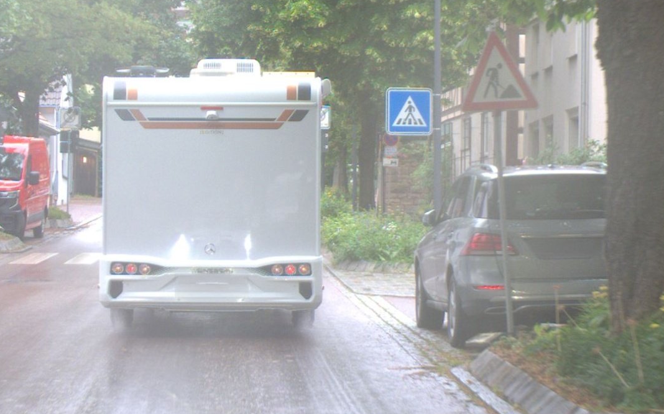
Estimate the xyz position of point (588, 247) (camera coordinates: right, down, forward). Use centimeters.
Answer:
(235, 37, 1969)

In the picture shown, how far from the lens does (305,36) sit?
46.3 metres

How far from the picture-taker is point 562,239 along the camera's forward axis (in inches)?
773

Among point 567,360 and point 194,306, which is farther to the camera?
point 194,306

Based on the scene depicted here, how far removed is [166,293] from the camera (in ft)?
68.4

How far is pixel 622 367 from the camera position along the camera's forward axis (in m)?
14.0

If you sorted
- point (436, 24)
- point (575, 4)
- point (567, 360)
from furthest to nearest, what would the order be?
1. point (436, 24)
2. point (575, 4)
3. point (567, 360)

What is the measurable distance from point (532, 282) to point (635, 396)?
6479 mm

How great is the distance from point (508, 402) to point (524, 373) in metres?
0.85

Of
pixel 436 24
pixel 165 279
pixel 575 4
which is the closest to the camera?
pixel 575 4

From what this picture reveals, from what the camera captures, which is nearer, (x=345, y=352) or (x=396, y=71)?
(x=345, y=352)

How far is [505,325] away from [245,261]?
8.66 feet

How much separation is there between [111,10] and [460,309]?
25296mm

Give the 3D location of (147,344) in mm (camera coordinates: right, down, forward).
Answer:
(-1772, 1320, 20453)

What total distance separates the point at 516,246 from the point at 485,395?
377 centimetres

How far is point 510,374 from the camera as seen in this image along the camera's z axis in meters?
16.7

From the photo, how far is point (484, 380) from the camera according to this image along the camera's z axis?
17.2m

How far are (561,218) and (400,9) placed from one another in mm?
27116

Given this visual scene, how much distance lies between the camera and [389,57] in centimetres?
4613

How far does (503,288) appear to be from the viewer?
19.6 m

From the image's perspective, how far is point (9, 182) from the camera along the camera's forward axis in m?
47.1

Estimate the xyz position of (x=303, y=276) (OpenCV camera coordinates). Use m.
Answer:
(-0.28, 0.67, 20.76)

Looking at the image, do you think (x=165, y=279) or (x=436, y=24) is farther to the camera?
(x=436, y=24)
